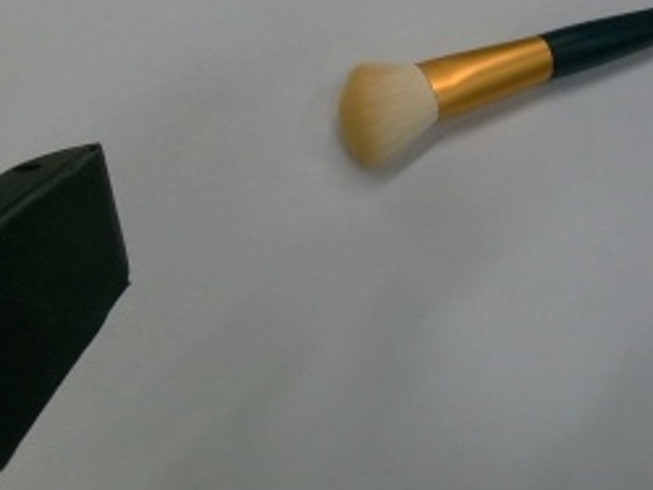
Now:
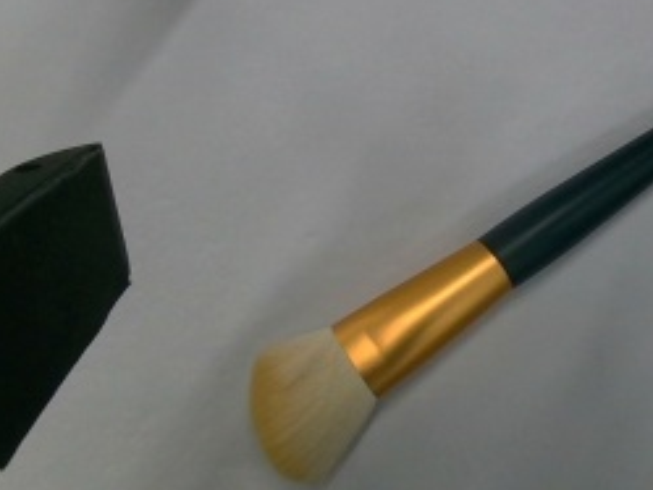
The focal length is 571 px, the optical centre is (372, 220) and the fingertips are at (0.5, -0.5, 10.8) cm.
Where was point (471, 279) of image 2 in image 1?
[525, 52]
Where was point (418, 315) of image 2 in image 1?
[480, 67]
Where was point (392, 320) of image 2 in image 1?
[460, 68]
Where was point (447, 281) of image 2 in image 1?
[505, 51]
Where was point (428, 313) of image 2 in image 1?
[488, 67]
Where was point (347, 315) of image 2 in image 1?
[427, 60]
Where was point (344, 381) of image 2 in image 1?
[421, 91]
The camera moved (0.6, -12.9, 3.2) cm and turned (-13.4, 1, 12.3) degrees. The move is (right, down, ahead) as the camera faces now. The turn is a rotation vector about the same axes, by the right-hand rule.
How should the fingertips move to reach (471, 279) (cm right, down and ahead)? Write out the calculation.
Same point in image 1: (525, 52)
Lens distortion: small
Corrected for the turn = (525, 52) rotated by (13.4, -1, -12.3) degrees = (472, -137)
Parallax in y = -137 − 279 = -416 px
Pixels from centre = -137 − 220 = -357 px
Depth = (focal length × move down − pixels from centre × move ahead) ÷ parallax = (571 × (-12.9) − (-357) × 3.2) ÷ (-416) = (-7365.9 − (-1142.4)) ÷ (-416) = -6223.5 ÷ (-416) = 15.0 cm
Right of the camera = (x − centre x) × depth ÷ focal length = (471 − 372) × 15.0 ÷ 571 = 2.6 cm
Down from the camera = (y − centre y) × depth ÷ focal length = (279 − 220) × 15.0 ÷ 571 = 1.5 cm
From the fingertips = (right, down, depth) − fingertips = (2.6, 1.5, 15.0) − (0.5, -0.5, 10.8) = (2.1, 2.0, 4.2) cm
Between the fingers? no
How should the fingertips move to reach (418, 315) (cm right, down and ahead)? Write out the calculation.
Same point in image 1: (480, 67)
Lens distortion: small
Corrected for the turn = (480, 67) rotated by (13.4, -1, -12.3) degrees = (426, -108)
Parallax in y = -108 − 315 = -423 px
Pixels from centre = -108 − 220 = -328 px
Depth = (focal length × move down − pixels from centre × move ahead) ÷ parallax = (571 × (-12.9) − (-328) × 3.2) ÷ (-423) = (-7365.9 − (-1049.6)) ÷ (-423) = -6316.3 ÷ (-423) = 14.9 cm
Right of the camera = (x − centre x) × depth ÷ focal length = (418 − 372) × 14.9 ÷ 571 = 1.2 cm
Down from the camera = (y − centre y) × depth ÷ focal length = (315 − 220) × 14.9 ÷ 571 = 2.5 cm
From the fingertips = (right, down, depth) − fingertips = (1.2, 2.5, 14.9) − (0.5, -0.5, 10.8) = (0.7, 3.0, 4.1) cm
Between the fingers? no
